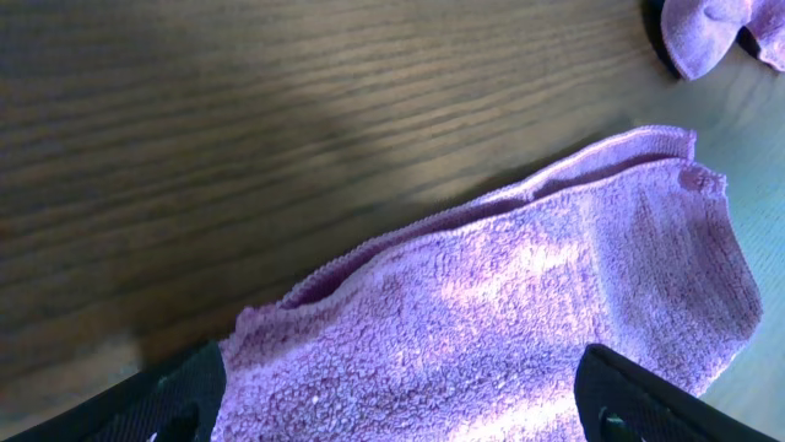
Would the purple cloth at (704,23) appear on the right or left if this photo were shown mirrored? Answer in JSON. -> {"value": "left"}
If the purple cloth at (704,23) were pushed to the left in the image, would it end up nearer the photo's centre? Answer in JSON. -> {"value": "yes"}
